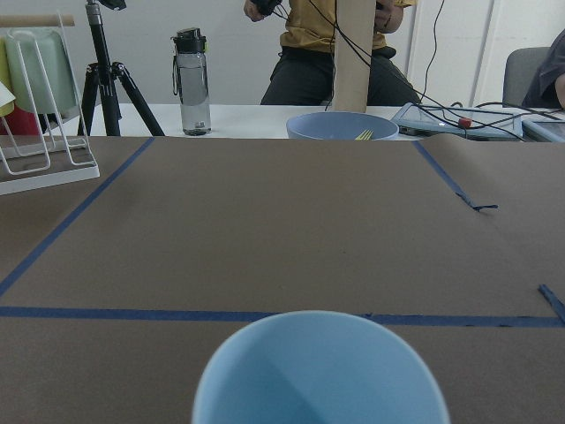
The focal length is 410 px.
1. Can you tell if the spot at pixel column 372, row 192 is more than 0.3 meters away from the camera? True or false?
True.
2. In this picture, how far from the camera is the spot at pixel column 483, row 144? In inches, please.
Roughly 24.2 inches.
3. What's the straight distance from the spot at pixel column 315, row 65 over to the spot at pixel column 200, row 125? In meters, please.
Roughly 0.645 meters.
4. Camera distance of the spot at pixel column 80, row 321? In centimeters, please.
Roughly 27.5 centimeters.
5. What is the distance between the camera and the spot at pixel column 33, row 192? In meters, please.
Roughly 0.455 meters.
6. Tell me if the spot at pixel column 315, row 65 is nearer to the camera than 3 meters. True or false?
True.
